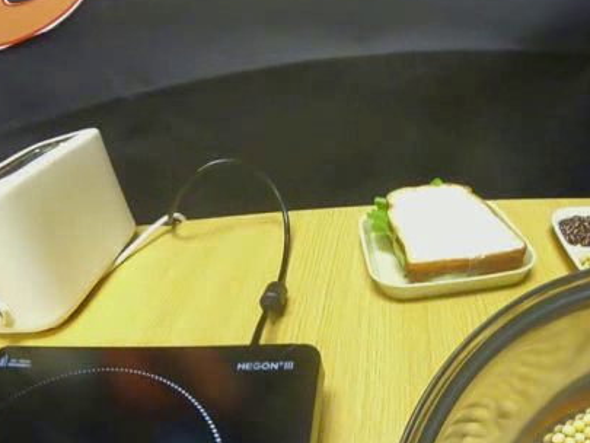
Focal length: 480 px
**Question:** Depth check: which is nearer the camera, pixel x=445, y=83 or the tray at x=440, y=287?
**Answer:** The tray at x=440, y=287.

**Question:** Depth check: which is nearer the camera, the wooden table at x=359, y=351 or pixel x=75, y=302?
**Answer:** The wooden table at x=359, y=351.

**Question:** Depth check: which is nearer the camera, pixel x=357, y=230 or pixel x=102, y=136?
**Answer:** Pixel x=357, y=230.

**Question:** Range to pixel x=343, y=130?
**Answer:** 57.4 centimeters.

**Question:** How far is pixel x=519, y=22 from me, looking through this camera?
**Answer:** 48.2 centimeters.

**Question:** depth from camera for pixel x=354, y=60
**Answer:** 53.6 centimeters.

